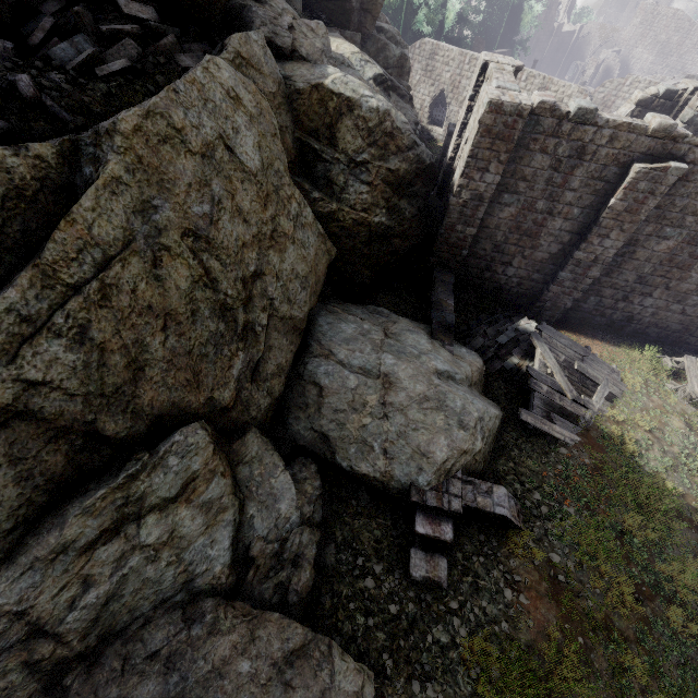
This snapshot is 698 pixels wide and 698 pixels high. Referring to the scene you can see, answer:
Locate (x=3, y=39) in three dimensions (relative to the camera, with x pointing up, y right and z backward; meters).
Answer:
(6.63, -7.40, -7.48)

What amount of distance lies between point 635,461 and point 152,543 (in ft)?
43.9

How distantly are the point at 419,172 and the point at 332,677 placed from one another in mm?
14034

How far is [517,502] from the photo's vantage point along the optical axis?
368 inches

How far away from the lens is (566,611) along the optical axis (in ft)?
26.1

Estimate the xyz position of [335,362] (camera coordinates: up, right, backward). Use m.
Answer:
(-0.40, -0.40, -10.19)

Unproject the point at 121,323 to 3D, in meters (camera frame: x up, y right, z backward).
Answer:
(0.42, -3.76, -5.77)

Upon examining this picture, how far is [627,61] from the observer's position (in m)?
63.5

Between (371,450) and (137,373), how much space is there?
5633 millimetres

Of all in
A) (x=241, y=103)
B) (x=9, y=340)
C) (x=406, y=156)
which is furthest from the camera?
(x=406, y=156)

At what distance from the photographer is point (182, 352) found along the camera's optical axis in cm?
679

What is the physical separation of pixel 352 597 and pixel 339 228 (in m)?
10.4

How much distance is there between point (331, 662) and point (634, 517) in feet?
29.5

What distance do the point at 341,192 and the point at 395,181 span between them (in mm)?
2132

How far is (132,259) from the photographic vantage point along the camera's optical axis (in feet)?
19.6

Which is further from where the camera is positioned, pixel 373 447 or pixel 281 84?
pixel 281 84

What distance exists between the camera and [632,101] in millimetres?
17172

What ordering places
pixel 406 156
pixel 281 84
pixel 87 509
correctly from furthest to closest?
pixel 406 156, pixel 281 84, pixel 87 509

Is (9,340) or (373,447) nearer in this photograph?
(9,340)

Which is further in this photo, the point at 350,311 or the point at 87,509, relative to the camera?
the point at 350,311

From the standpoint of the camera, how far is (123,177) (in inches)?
234

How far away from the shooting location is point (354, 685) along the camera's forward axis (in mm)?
5730

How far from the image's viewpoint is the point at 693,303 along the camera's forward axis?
14.1 m
